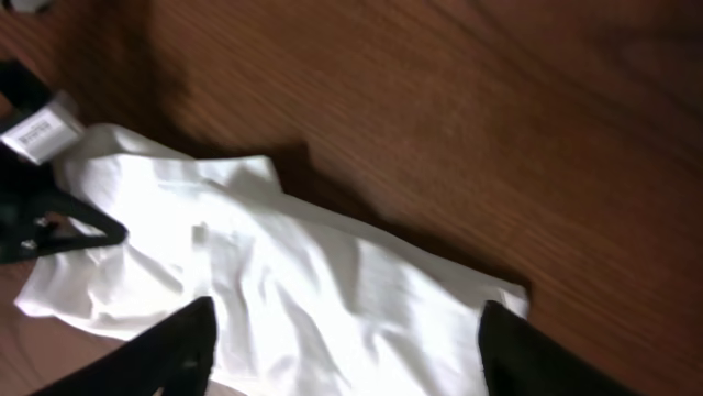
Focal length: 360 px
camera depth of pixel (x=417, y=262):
0.253 m
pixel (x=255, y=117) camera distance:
0.293 m
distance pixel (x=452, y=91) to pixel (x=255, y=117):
0.156 m
